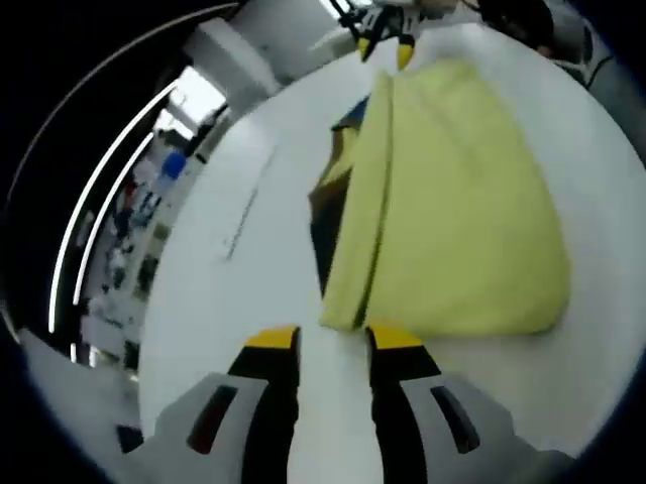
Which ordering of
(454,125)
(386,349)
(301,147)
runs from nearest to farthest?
(386,349) → (454,125) → (301,147)

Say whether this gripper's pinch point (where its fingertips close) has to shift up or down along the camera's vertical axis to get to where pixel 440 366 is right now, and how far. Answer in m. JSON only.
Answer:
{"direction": "down", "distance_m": 0.026}

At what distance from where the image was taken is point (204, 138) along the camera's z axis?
212.1cm

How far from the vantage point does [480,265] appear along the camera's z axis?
0.352ft

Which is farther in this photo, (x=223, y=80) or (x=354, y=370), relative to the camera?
(x=223, y=80)

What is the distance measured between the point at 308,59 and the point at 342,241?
4588 mm

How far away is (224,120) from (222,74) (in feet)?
6.457

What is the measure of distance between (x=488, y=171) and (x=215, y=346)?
34.2cm

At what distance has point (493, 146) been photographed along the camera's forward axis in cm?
13.3

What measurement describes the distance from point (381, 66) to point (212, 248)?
0.490 metres

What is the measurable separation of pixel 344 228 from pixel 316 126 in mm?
232

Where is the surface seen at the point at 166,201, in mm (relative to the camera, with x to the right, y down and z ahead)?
(-1612, -345, 1608)

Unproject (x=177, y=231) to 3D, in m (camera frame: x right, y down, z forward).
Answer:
(-0.532, -0.018, 0.599)

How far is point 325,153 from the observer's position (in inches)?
10.36

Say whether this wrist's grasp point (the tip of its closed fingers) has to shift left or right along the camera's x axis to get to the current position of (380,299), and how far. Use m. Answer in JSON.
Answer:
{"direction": "right", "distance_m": 0.035}

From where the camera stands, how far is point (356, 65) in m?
0.409

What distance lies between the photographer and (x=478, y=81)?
0.171 m

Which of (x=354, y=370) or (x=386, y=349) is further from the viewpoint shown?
(x=354, y=370)

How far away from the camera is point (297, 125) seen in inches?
14.63

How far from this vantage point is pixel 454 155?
0.153 meters

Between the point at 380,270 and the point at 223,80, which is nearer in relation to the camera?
the point at 380,270

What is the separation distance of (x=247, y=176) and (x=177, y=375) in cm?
41.0

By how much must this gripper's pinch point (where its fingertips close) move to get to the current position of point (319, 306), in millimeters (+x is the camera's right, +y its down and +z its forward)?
(-7, 5, 41)

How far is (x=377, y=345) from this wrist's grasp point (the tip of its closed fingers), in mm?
44

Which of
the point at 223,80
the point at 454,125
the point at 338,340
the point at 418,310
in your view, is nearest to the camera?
the point at 418,310

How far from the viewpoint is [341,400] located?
0.117 metres

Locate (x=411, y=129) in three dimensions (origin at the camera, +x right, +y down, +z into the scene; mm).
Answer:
(83, -112, 193)
